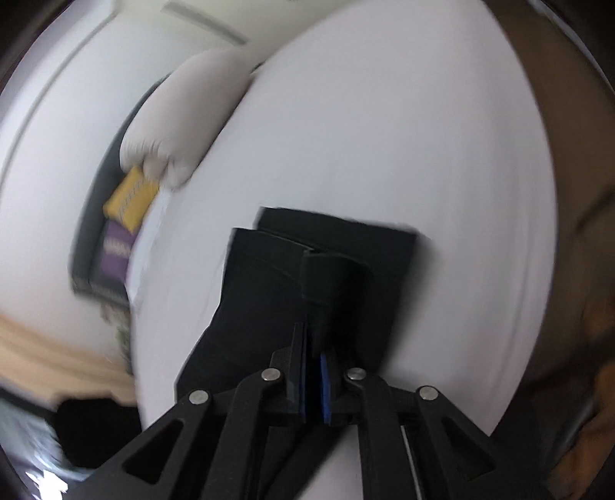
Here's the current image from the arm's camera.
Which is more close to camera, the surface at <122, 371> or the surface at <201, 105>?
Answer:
surface at <201, 105>
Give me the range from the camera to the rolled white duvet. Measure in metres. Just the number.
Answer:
0.643
